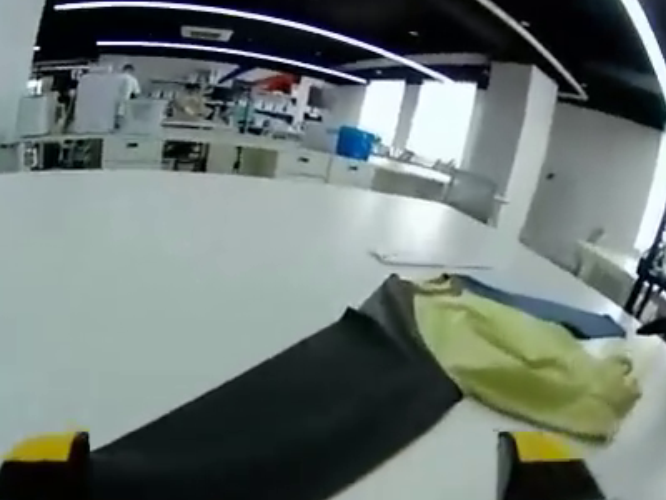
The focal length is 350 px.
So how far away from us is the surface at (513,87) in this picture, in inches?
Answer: About 155.5 inches
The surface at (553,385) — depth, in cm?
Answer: About 26.9 centimeters
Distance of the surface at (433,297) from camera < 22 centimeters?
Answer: No
